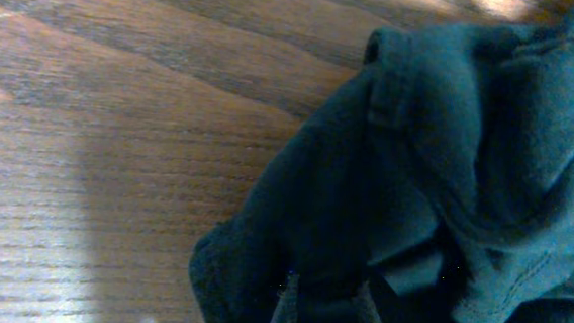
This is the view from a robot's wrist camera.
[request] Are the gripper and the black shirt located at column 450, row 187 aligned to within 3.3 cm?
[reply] No.
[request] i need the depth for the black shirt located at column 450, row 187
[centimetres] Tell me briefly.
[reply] Around 10 cm.
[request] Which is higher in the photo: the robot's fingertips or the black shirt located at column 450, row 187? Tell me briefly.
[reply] The black shirt located at column 450, row 187 is higher in the photo.
